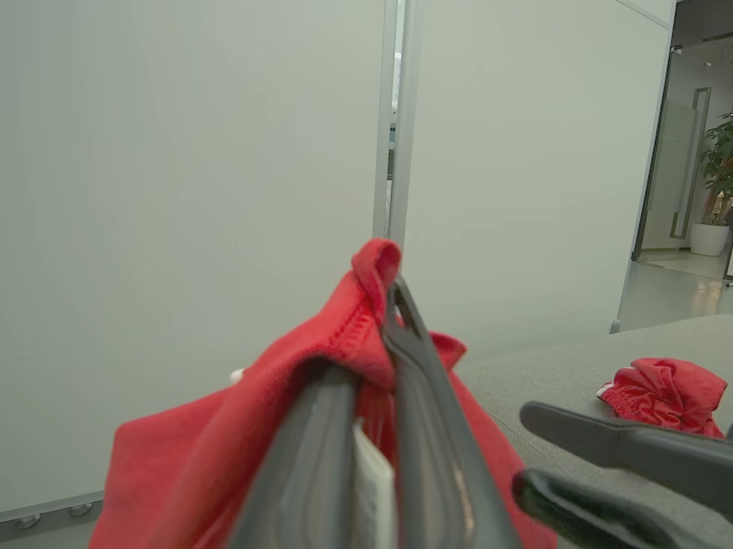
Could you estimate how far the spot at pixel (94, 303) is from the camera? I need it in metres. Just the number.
0.604

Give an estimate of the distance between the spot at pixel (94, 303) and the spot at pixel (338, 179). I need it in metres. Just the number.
0.486

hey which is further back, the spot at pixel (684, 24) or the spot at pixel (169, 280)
spot at pixel (684, 24)

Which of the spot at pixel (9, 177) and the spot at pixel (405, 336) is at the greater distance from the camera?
spot at pixel (9, 177)

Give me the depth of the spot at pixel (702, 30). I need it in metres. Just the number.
3.723

